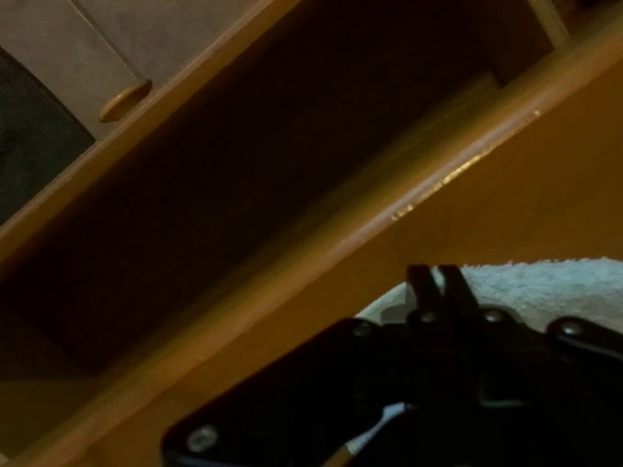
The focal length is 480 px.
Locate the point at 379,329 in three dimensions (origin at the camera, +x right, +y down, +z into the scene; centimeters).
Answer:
(1.8, 2.5, 12.2)

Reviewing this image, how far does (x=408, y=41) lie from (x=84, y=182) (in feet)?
0.878

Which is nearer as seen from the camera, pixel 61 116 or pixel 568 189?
pixel 568 189

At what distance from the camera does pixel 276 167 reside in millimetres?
431

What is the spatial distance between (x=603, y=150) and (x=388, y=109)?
262 mm

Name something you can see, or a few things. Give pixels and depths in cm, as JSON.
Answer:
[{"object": "top drawer", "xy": [101, 159], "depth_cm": 28.9}]

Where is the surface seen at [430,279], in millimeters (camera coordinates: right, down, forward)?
(38, 15, 150)

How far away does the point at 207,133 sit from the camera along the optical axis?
42.1 centimetres

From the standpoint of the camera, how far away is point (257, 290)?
0.201m

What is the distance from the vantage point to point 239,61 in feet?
0.915

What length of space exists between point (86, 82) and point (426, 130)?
0.863 meters

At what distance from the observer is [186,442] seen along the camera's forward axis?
0.085 meters

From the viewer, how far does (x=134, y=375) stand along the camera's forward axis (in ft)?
0.738

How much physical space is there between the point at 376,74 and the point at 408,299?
28.4 centimetres

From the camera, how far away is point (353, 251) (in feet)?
0.605

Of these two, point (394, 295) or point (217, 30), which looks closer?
point (394, 295)

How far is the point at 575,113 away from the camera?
6.30 inches
